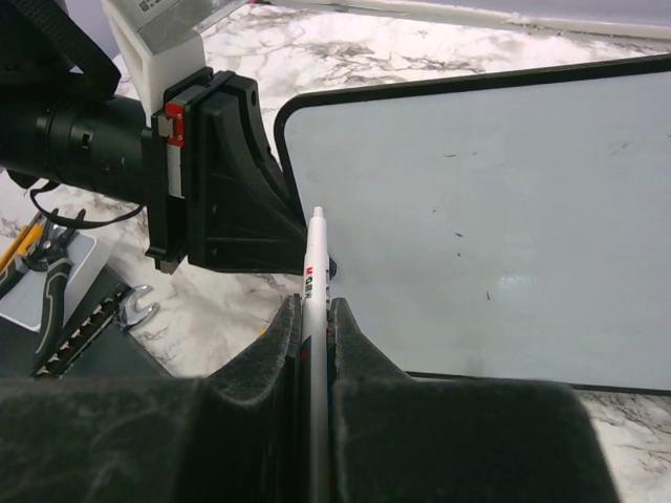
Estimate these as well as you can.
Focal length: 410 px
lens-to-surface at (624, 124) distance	16.6 centimeters.
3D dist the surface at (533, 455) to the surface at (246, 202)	20.4 centimeters.
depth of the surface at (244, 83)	21.3 centimeters.
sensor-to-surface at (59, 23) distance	17.7 centimeters.
